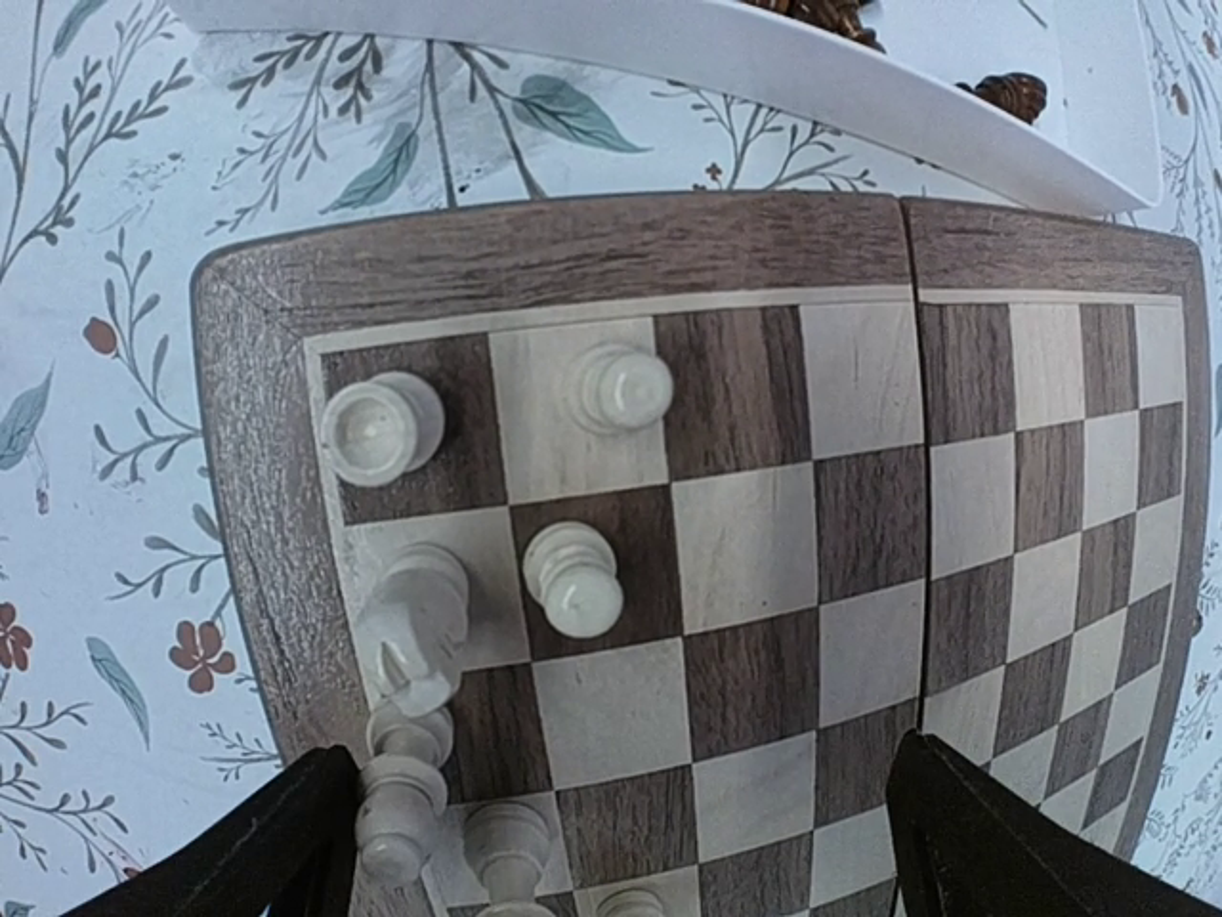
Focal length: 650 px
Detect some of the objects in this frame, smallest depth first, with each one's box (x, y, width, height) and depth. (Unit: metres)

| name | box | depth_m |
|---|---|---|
| white chess piece | [353, 544, 117, 172] | 0.077 |
| white chess piece | [321, 373, 124, 114] | 0.080 |
| white chess piece | [355, 701, 98, 185] | 0.087 |
| white chess piece | [565, 344, 109, 90] | 0.090 |
| white chess piece | [523, 522, 101, 116] | 0.093 |
| white chess piece | [464, 802, 90, 115] | 0.109 |
| wooden chessboard | [195, 195, 1012, 722] | 0.122 |
| brown pine cone | [959, 73, 89, 51] | 0.140 |
| white tray | [170, 0, 993, 216] | 0.151 |

